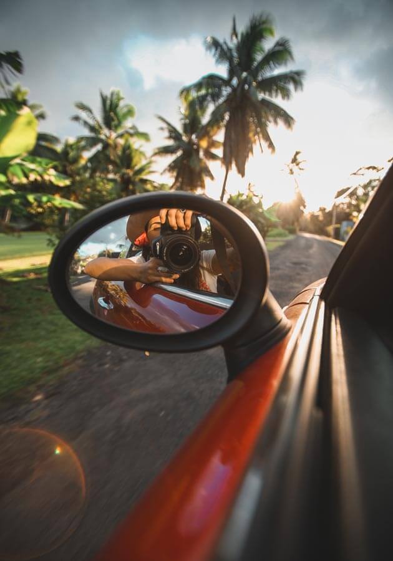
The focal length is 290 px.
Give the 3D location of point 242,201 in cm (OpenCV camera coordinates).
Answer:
(265, -456, 1655)

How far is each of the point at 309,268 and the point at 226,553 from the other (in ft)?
40.4

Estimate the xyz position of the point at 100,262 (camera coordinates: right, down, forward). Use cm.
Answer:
(-46, -8, 137)

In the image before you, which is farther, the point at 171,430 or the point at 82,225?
the point at 171,430

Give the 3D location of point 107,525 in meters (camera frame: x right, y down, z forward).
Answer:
(-0.48, 1.33, 1.55)

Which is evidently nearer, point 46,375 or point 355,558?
point 355,558

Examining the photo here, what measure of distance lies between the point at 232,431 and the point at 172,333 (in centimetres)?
61

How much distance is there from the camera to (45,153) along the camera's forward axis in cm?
3362

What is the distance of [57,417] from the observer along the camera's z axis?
2484 mm

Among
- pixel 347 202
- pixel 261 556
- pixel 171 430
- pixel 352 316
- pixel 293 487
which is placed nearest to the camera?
pixel 261 556

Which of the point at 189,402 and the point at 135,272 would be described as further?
the point at 189,402

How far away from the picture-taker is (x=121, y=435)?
7.34 ft

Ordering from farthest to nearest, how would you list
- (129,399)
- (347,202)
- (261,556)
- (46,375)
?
(46,375) → (129,399) → (347,202) → (261,556)

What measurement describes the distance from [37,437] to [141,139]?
30.6 meters

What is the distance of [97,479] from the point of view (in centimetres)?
183

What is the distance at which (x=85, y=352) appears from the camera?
3.96m

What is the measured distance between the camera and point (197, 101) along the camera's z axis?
2273 cm

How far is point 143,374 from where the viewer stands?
3.25 m

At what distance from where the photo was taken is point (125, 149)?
28.0m

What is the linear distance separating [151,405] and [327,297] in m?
1.90

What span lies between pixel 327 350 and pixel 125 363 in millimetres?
3036

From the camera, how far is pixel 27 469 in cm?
191

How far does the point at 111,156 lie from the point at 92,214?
104 ft
